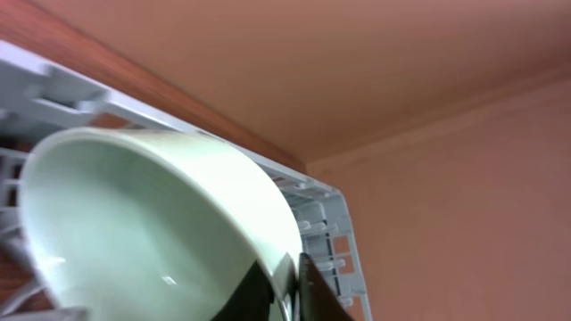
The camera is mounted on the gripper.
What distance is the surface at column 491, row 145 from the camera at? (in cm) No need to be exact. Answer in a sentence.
The depth of the surface at column 491, row 145 is 49 cm.

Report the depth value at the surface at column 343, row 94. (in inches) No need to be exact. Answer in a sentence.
The surface at column 343, row 94 lies at roughly 17 in from the camera.

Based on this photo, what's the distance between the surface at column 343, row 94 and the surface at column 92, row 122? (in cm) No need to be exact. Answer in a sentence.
The 3D distance between the surface at column 343, row 94 and the surface at column 92, row 122 comes to 35 cm.

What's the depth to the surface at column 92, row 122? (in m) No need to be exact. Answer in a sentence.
The distance from the camera to the surface at column 92, row 122 is 0.16 m.

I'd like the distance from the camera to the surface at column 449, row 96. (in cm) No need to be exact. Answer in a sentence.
Seen from the camera, the surface at column 449, row 96 lies at a depth of 49 cm.

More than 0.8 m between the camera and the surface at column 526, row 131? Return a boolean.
false

